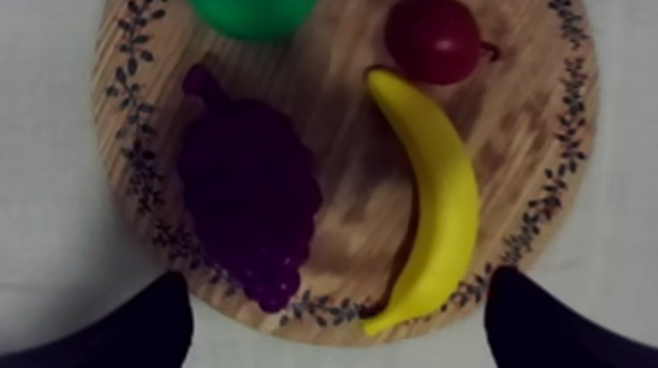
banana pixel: (438, 212)
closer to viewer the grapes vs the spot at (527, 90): The grapes.
